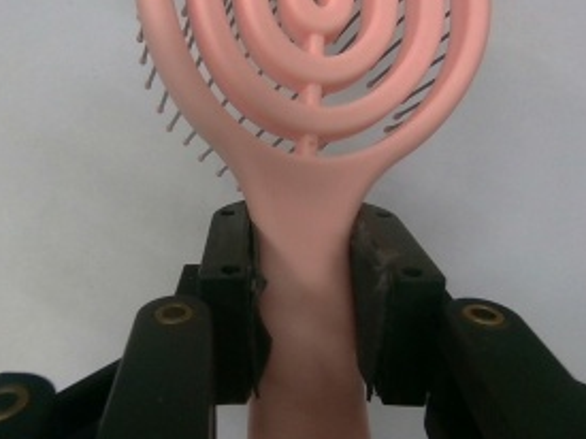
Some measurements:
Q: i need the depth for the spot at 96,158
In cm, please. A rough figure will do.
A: 18 cm
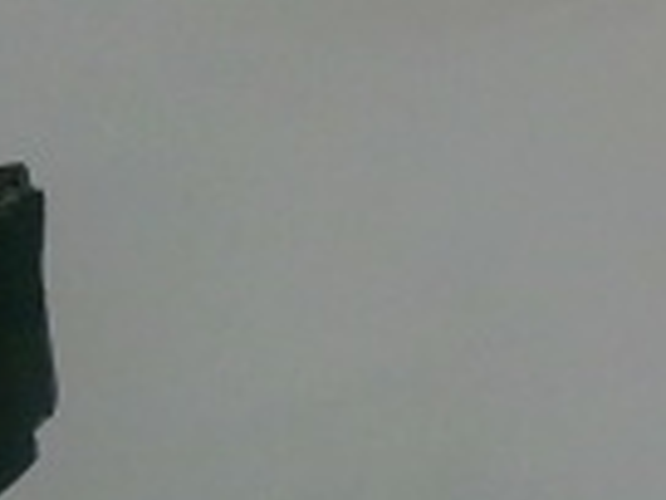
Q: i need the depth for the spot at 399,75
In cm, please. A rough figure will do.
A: 29 cm
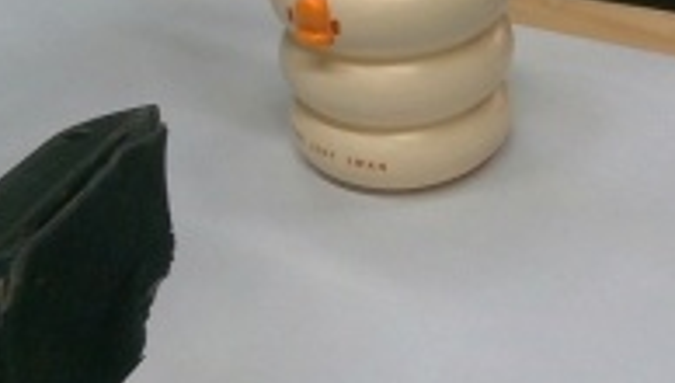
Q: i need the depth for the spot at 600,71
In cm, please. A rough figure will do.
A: 39 cm
